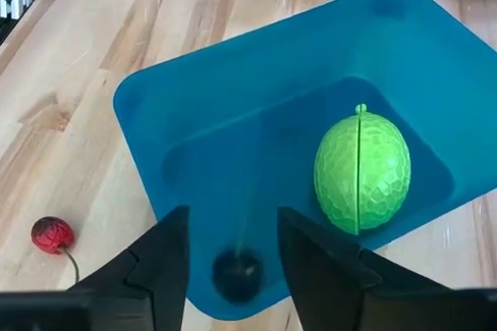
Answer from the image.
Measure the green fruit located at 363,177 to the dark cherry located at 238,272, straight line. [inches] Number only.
3.2

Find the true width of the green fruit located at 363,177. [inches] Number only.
2.2

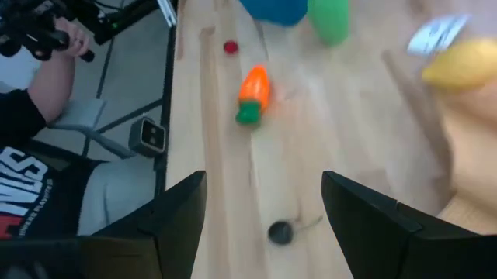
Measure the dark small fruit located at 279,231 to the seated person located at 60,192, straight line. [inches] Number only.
27.0

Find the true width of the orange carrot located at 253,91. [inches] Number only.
1.7

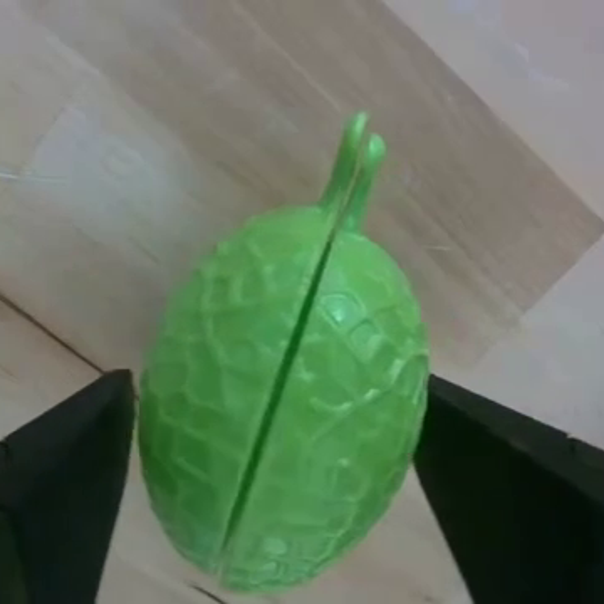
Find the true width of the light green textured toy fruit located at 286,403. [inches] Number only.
2.2

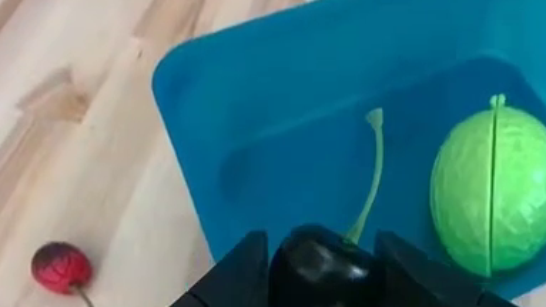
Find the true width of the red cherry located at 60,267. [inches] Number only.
0.9

